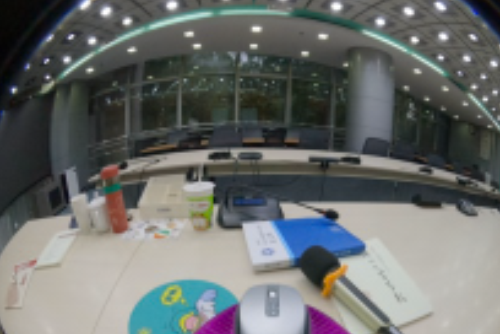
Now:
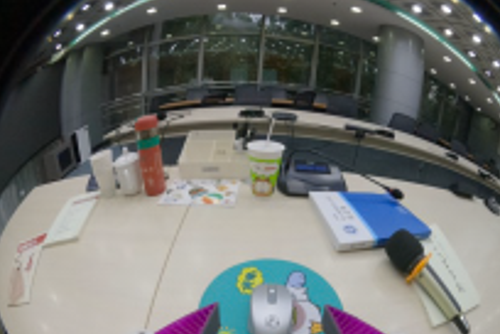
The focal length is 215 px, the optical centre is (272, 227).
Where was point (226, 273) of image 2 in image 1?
[156, 290]
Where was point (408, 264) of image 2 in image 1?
[321, 278]
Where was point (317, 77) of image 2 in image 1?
[292, 112]
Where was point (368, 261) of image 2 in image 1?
[285, 279]
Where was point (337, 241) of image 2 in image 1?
[251, 263]
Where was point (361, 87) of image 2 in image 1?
[336, 117]
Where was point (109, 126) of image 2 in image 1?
[96, 168]
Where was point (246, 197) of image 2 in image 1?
[188, 232]
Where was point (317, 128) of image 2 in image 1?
[282, 164]
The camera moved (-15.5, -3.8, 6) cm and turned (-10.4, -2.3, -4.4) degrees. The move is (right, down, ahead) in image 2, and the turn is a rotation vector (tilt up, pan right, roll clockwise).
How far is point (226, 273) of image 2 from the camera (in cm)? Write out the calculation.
Match in image 1: (156, 290)
Lens distortion: too large to triangulate
Estimated depth ~ 35.3 cm
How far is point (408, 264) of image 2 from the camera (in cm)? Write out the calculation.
Match in image 1: (321, 278)
Lens distortion: too large to triangulate
Estimated depth ~ 33.9 cm
